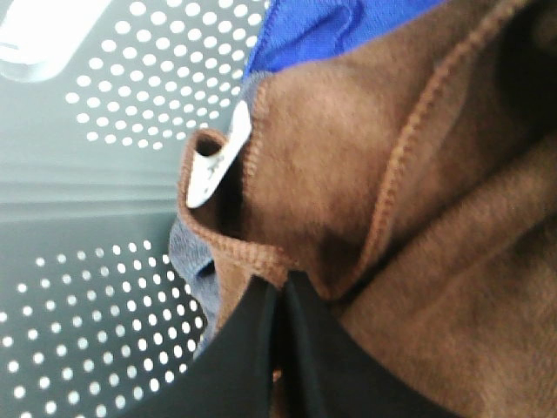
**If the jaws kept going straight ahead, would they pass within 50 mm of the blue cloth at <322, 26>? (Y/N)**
N.

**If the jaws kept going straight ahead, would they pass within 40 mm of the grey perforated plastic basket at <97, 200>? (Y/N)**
N.

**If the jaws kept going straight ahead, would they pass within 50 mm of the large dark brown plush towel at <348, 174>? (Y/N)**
Y.

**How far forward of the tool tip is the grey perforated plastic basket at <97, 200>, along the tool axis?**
119 mm.

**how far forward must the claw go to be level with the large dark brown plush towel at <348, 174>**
25 mm.

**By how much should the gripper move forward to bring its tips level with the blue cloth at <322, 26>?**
117 mm.

